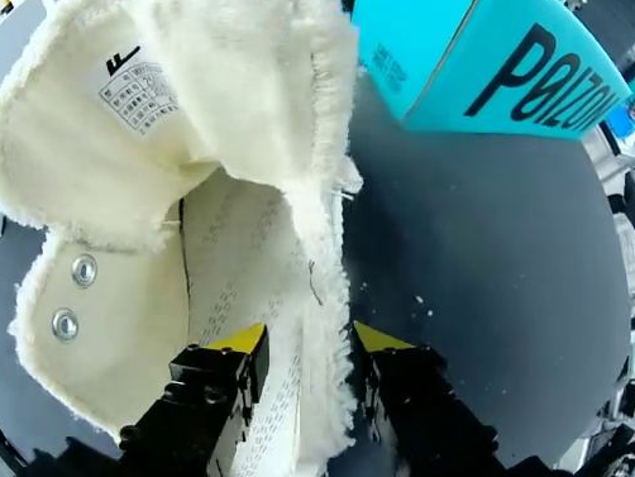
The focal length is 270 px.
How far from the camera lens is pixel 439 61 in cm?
12.2

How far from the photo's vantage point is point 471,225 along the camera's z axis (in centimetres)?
17.3

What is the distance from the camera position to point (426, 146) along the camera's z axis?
7.42 inches

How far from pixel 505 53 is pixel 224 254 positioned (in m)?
0.22

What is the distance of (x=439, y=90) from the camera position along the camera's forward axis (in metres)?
0.14

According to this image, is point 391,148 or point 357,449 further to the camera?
point 391,148

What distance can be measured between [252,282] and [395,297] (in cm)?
8.3

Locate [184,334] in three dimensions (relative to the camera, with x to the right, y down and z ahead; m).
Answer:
(-0.073, 0.054, 0.128)

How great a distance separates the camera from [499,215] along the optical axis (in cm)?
18.1

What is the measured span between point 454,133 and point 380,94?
0.240 ft

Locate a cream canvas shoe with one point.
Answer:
[195, 182]

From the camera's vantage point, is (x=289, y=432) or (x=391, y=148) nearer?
(x=289, y=432)

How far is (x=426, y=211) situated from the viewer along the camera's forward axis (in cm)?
17.1

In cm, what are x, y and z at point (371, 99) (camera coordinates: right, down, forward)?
(4.4, -11.3, 19.5)

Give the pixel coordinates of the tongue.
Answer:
(157,71)

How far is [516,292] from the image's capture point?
0.537 ft

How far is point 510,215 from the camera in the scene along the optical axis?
0.599 ft

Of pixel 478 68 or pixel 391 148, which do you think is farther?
pixel 391 148

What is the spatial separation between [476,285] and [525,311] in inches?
2.44
